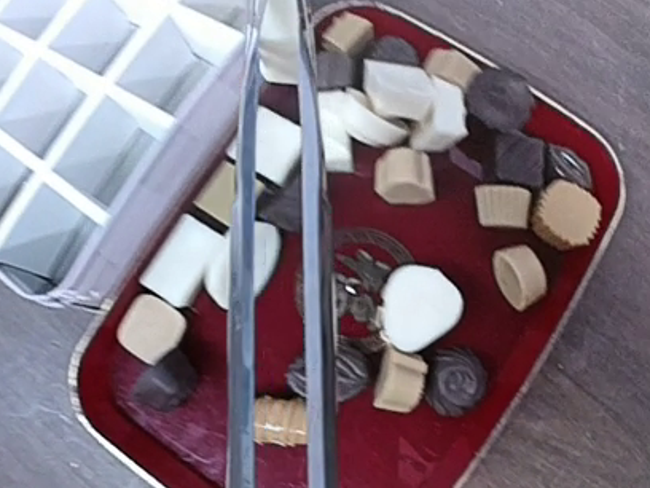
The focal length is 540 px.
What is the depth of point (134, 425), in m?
0.24
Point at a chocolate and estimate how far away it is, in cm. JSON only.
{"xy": [458, 377], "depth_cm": 20.9}
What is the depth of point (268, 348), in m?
0.24
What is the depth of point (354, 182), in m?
0.24
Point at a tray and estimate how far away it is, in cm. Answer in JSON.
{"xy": [403, 464], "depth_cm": 22.3}
